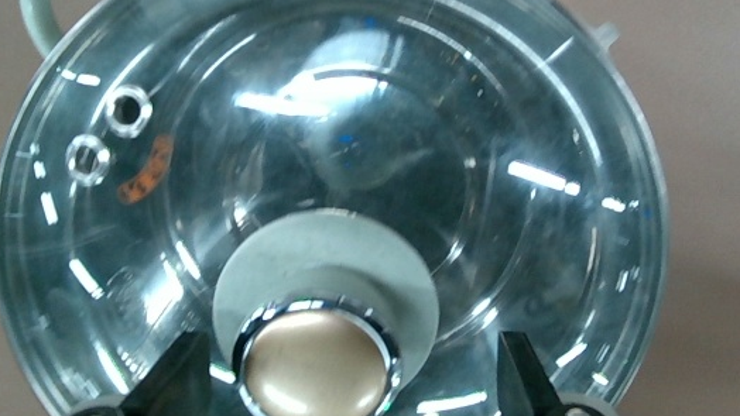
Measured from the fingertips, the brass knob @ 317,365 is 24 millimetres away.
